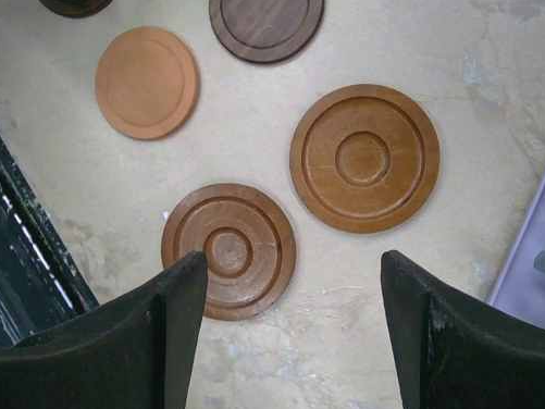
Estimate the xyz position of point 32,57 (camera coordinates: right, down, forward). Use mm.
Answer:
(-209, -128, 382)

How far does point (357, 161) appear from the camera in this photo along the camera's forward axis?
318 millimetres

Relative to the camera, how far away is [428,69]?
30.9 centimetres

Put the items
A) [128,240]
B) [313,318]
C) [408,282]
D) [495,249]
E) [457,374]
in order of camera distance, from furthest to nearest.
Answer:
[128,240], [313,318], [495,249], [408,282], [457,374]

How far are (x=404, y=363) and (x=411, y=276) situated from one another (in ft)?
0.08

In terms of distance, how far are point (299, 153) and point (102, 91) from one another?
175 millimetres

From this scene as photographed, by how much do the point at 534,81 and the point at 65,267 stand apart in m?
0.41

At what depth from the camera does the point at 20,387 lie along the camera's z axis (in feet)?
0.17

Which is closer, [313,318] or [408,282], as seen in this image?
[408,282]

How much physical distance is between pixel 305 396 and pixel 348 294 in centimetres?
9.2

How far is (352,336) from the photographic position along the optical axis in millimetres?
330

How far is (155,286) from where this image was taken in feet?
0.36

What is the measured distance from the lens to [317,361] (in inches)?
13.29

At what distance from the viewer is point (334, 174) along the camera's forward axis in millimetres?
320

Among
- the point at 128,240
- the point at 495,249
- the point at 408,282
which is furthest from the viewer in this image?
the point at 128,240

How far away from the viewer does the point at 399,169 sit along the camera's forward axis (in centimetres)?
30.8

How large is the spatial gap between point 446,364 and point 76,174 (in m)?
0.36

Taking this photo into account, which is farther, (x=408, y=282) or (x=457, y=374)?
(x=408, y=282)

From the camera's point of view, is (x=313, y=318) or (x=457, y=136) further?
(x=313, y=318)

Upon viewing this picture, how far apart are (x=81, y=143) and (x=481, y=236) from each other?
1.097ft

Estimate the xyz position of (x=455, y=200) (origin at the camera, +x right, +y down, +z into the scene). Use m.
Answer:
(0.135, -0.003, 0.308)

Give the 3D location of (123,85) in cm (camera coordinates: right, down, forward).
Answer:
(-12.2, -9.7, 35.8)

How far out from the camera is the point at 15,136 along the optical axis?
1.281 feet
